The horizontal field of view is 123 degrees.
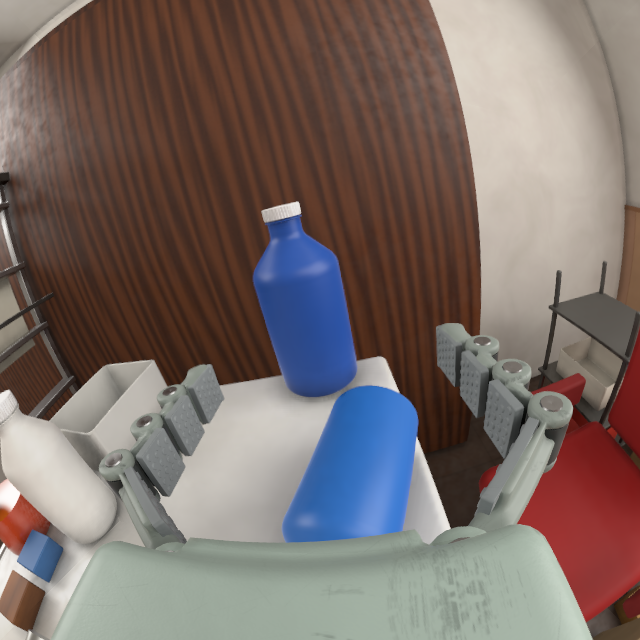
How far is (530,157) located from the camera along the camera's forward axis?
36.69 inches

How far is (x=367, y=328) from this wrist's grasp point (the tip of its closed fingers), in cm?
78.3

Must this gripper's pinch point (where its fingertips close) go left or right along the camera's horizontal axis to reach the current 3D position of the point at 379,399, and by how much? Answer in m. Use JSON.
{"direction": "right", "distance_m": 0.053}

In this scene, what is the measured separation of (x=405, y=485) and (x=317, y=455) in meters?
0.077

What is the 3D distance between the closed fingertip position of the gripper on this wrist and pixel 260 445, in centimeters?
26.7

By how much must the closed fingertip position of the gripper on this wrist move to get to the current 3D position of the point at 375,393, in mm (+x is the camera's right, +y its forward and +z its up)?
(51, 125, -47)

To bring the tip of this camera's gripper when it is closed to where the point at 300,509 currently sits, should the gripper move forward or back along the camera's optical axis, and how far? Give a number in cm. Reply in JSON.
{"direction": "forward", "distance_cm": 3.3}

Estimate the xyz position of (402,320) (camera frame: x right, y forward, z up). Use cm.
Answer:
(25.9, 91.0, -0.2)

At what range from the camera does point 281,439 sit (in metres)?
0.364

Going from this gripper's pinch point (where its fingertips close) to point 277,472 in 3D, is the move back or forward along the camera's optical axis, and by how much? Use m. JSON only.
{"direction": "forward", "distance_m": 0.167}

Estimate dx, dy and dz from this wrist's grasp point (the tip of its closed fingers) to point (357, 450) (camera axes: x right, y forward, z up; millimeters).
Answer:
(27, 68, -78)

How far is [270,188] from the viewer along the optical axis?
0.735m

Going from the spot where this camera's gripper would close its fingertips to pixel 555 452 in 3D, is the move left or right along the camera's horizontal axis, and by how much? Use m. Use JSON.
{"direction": "right", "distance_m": 0.070}

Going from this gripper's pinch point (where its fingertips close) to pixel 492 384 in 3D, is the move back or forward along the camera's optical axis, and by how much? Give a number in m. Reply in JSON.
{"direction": "back", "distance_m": 0.062}

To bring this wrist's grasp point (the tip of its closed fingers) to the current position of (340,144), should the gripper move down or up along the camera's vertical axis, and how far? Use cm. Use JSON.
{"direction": "up", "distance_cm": 48.7}

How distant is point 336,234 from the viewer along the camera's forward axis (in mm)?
795

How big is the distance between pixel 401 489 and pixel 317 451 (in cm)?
7.8

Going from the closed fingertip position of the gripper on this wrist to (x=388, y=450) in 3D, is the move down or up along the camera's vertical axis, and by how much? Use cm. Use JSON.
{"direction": "down", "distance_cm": 8.1}

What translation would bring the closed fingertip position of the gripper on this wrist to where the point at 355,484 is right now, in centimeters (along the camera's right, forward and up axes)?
(2.3, 4.0, -9.3)

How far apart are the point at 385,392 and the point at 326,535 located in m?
0.148
